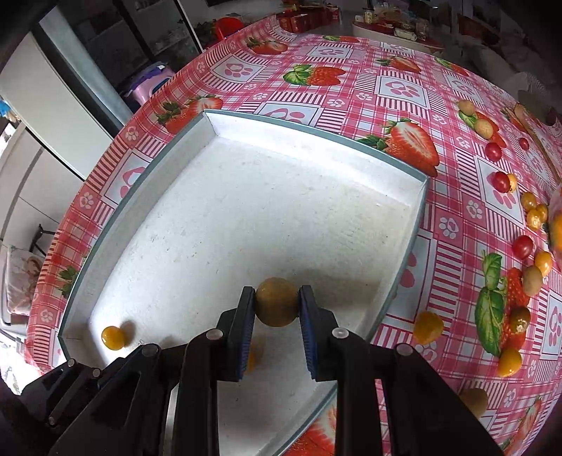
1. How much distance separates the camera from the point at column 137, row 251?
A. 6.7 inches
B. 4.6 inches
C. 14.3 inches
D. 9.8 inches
A
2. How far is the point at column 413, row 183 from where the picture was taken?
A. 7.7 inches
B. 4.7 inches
B
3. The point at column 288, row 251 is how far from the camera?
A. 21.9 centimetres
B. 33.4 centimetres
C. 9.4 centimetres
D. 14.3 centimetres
D
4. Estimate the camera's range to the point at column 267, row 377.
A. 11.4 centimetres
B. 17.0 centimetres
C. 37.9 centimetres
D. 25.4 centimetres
A
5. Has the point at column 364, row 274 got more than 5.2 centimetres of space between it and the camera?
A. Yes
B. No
A
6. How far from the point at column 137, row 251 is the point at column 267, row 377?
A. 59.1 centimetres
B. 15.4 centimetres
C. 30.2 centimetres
B
